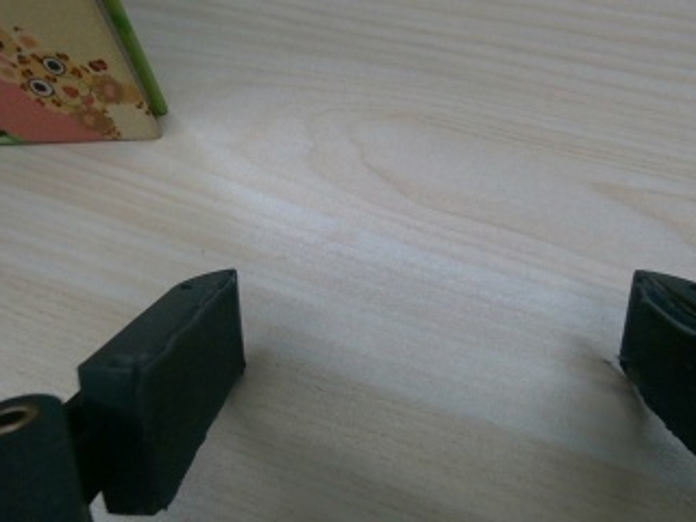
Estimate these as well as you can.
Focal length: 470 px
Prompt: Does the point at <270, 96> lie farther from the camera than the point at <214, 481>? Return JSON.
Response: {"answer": true}

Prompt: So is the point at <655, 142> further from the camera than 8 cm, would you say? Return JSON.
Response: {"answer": true}

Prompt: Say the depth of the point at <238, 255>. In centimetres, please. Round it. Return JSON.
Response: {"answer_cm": 12}

